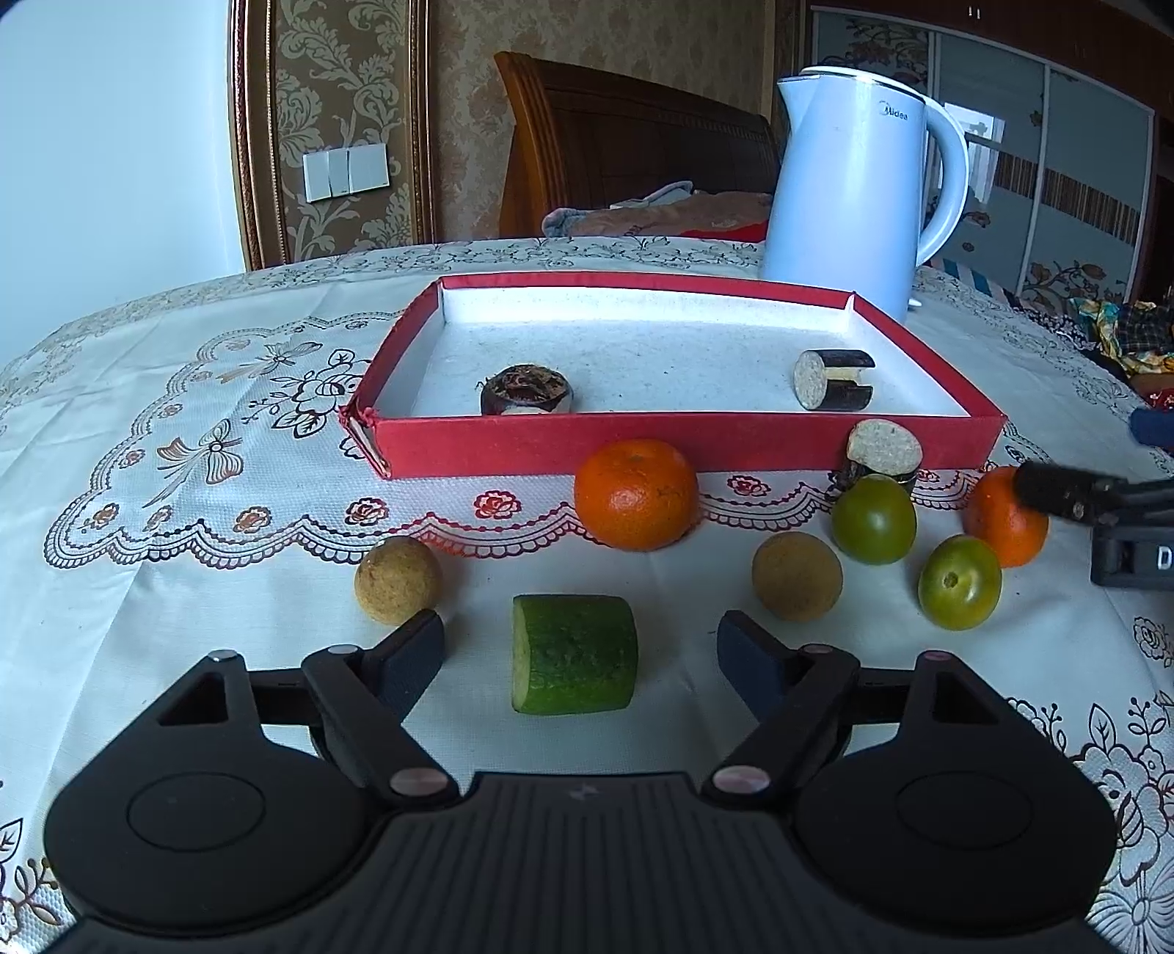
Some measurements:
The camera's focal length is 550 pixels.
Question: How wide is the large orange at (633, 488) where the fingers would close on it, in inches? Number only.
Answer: 1.7

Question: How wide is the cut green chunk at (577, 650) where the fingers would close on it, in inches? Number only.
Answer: 1.2

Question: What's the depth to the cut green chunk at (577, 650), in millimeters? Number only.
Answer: 130

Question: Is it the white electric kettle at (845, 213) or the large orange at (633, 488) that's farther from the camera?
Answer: white electric kettle

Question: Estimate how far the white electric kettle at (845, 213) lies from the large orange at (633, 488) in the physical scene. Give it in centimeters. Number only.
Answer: 36.9

